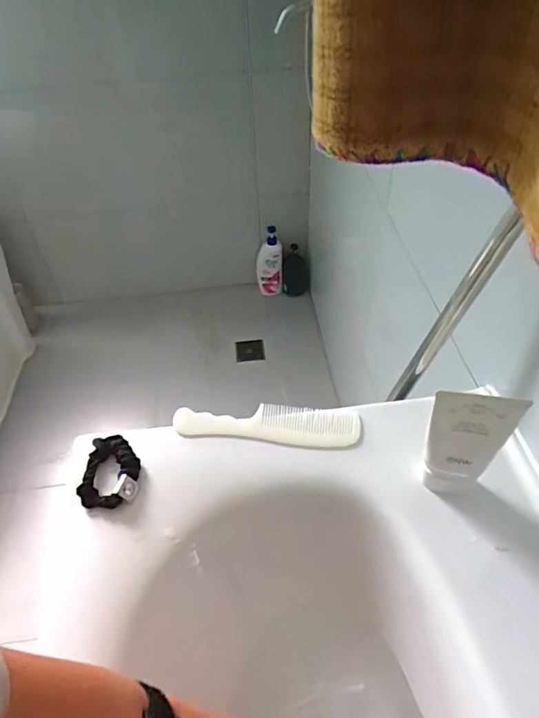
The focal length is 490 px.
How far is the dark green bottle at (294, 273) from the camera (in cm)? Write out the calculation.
Edge pixels: (295, 243), (295, 297)
Real size ≈ 20.5 cm
Size in the image = 297 − 243 = 54 px
Depth = focal length × real size ÷ size in the image = 490 × 20.5 ÷ 54 = 186.0 cm
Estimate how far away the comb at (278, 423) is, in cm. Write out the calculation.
Edge pixels: (173, 418), (361, 431)
Real size ≈ 22.1 cm
Size in the image = √((361 − 173)² + (431 − 418)²) = 188 px
Depth = focal length × real size ÷ size in the image = 490 × 22.1 ÷ 188 = 57.6 cm
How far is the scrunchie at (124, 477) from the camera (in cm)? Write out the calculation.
Edge pixels: (110, 435), (110, 509)
Real size ≈ 7.9 cm
Size in the image = 509 − 435 = 74 px
Depth = focal length × real size ÷ size in the image = 490 × 7.9 ÷ 74 = 52.3 cm
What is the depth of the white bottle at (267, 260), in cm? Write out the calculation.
Edge pixels: (269, 225), (268, 296)
Real size ≈ 26.6 cm
Size in the image = √((269 − 268)² + (296 − 225)²) = 71 px
Depth = focal length × real size ÷ size in the image = 490 × 26.6 ÷ 71 = 183.6 cm
